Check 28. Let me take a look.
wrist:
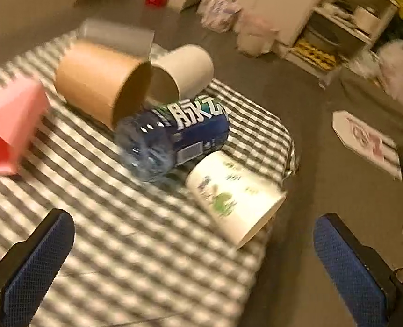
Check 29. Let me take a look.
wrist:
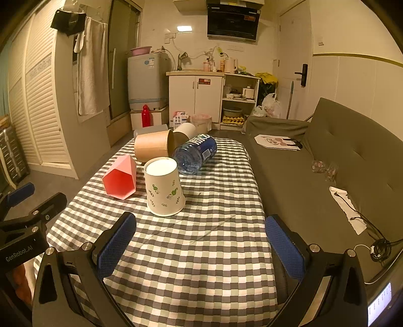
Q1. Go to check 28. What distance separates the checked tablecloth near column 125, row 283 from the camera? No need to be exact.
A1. about 23 cm

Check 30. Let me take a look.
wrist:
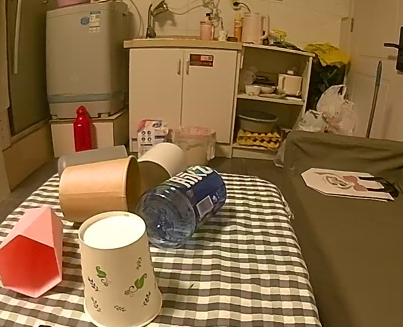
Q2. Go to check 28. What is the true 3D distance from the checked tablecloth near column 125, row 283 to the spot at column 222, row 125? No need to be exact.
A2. about 19 cm

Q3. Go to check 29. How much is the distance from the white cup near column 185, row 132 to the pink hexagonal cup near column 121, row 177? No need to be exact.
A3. about 22 cm

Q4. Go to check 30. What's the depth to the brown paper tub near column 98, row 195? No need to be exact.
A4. about 34 cm

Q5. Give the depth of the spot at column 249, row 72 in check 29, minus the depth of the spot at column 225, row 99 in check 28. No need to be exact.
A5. 151 cm

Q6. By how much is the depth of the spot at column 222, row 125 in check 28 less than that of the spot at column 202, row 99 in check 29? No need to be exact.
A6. 159 cm

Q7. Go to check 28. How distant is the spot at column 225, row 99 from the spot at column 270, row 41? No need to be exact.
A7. about 140 cm

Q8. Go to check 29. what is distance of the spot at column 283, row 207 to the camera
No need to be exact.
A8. about 55 cm

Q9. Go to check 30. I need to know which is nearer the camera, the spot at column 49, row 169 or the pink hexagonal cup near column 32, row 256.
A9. the pink hexagonal cup near column 32, row 256

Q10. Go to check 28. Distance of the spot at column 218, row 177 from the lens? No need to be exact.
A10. about 27 cm

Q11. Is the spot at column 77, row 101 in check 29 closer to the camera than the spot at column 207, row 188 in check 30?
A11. no

